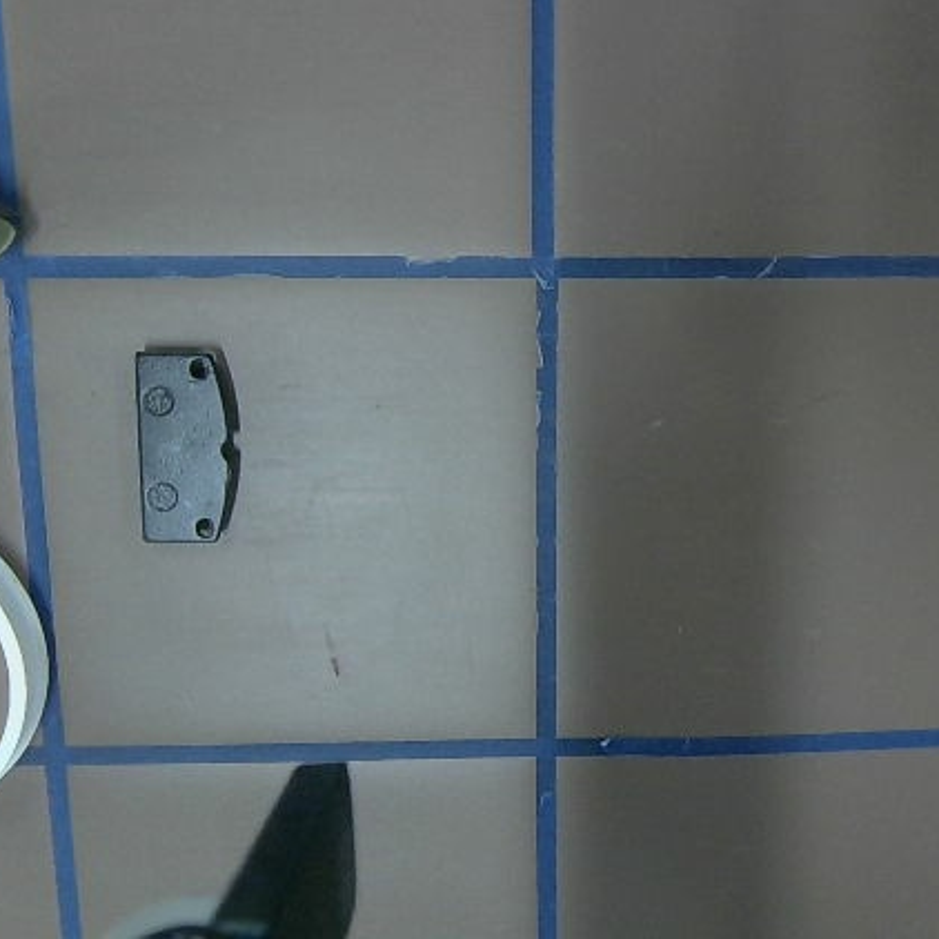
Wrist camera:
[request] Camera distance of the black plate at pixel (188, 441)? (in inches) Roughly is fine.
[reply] 19in
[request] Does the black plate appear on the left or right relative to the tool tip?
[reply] left
